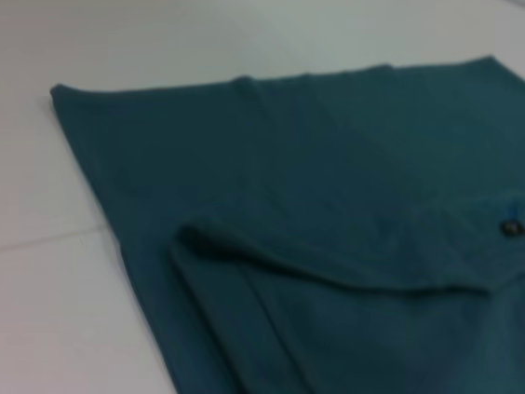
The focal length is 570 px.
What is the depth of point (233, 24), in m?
0.714
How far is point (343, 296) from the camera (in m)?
0.338
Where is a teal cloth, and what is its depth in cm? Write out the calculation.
Position in the image: (304, 222)
Opposite edges: (111, 225), (499, 225)
Apparent size = 499 − 111 = 388 px
Real size ≈ 27.9 cm
Depth = focal length × real size / apparent size = 570 × 27.9 / 388 = 41.0 cm
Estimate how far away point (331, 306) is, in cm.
32.9
